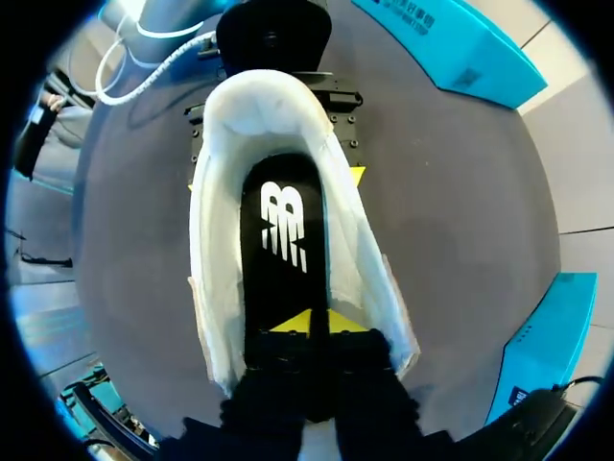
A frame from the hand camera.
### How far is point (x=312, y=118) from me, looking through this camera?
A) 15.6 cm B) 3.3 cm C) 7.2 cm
C)

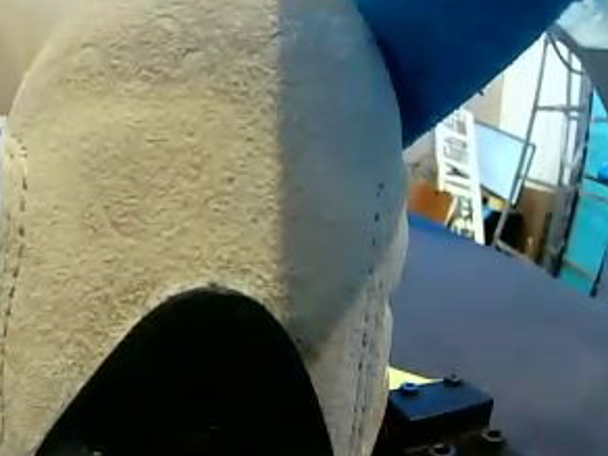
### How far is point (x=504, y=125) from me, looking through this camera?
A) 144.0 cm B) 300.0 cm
B)

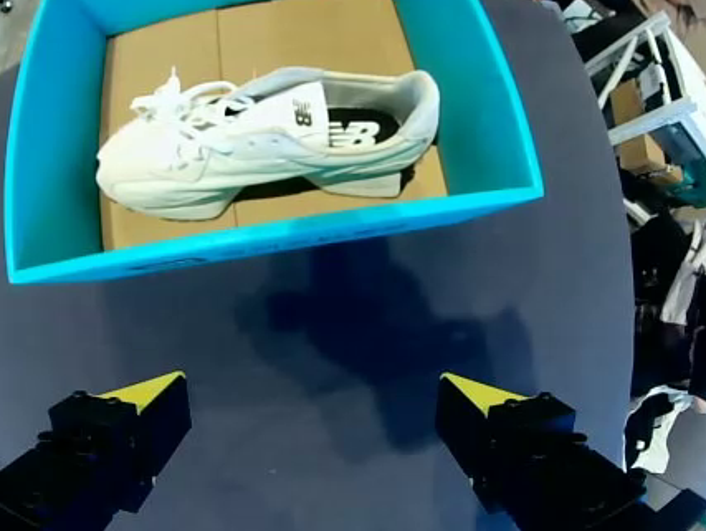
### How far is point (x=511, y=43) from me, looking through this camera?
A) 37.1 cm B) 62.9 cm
A)

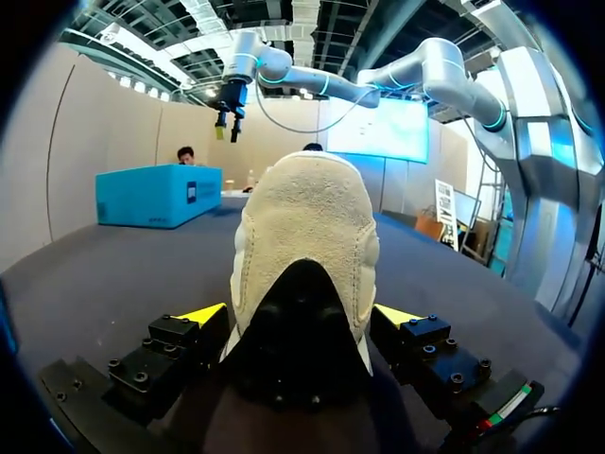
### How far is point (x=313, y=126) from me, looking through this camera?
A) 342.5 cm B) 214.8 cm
B)

